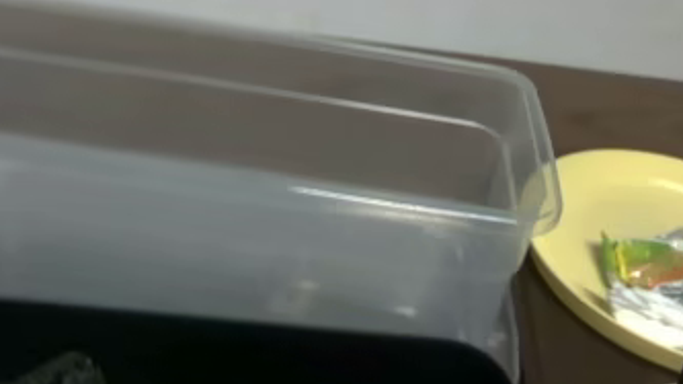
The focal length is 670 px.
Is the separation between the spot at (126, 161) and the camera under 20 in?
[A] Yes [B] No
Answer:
A
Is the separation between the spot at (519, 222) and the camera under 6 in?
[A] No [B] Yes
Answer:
A
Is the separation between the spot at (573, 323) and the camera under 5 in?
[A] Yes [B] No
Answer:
B
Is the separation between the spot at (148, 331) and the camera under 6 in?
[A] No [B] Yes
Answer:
A
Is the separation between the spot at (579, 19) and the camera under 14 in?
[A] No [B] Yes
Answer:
A
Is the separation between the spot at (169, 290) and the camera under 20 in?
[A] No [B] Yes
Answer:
B
